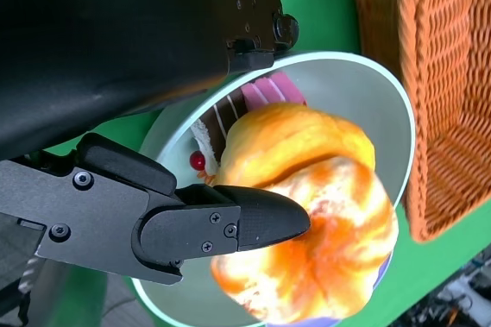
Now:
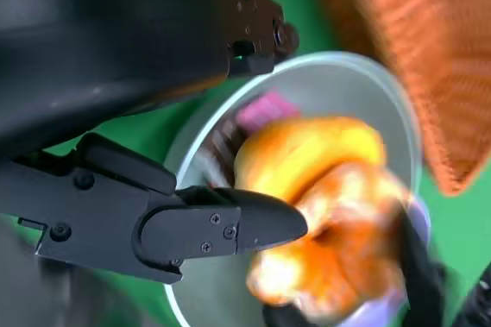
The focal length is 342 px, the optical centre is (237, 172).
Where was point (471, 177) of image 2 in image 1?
[440, 230]
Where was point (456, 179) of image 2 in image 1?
[427, 227]
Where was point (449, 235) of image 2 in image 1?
[405, 260]
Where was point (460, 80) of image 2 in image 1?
[462, 133]
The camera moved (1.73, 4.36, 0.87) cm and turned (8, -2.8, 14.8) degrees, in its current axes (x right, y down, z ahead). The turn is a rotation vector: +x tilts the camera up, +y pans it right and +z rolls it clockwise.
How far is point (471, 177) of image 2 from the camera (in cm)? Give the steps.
In image 1: (440, 230)
Lens distortion: small
Corrected for the turn = (440, 230) rotated by (-8, 2.8, -14.8) degrees = (483, 223)
Shift in y = 223 - 177 = 46 px
Pixels from centre = 223 - 172 = 51 px
Depth = (focal length * move down - pixels from centre * move ahead) / shift = (342 * 4.36 - 51 * 0.87) / 46 = (1491.12 - 44.37) / 46 = 1446.75 / 46 = 31.5 cm
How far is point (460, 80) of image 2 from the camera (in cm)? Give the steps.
In image 1: (462, 133)
Lens distortion: small
Corrected for the turn = (462, 133) rotated by (-8, 2.8, -14.8) degrees = (470, 121)
Shift in y = 121 - 80 = 41 px
Pixels from centre = 121 - 172 = -51 px
Depth = (focal length * move down - pixels from centre * move ahead) / shift = (342 * 4.36 - (-51) * 0.87) / 41 = (1491.12 - (-44.37)) / 41 = 1535.49 / 41 = 37.5 cm
